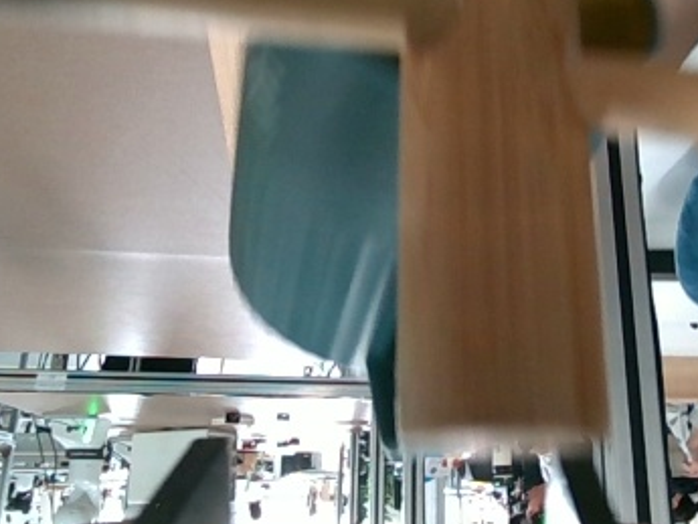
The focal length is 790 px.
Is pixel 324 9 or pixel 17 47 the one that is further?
pixel 17 47

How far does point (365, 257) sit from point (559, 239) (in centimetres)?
7.2

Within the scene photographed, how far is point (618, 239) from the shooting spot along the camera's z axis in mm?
575

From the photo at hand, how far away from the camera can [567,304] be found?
3.21 inches

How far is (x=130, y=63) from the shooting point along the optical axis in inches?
22.54

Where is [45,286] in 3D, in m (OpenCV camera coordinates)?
(-0.431, 0.032, 1.183)

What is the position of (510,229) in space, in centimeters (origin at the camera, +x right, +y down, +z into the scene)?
(1.8, -0.4, 8.4)

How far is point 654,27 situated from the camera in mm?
135

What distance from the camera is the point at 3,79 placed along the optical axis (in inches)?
23.78

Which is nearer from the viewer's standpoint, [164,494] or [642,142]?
[164,494]

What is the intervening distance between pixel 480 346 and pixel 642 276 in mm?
529

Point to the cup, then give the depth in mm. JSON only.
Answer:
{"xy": [314, 221], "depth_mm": 152}

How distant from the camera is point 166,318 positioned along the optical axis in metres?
1.383

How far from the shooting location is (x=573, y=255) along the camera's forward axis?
0.273 ft

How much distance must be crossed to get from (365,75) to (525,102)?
0.042 metres

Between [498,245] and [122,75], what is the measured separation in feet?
1.818

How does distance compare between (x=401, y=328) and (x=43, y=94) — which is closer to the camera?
(x=401, y=328)

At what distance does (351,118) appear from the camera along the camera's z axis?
0.132 meters
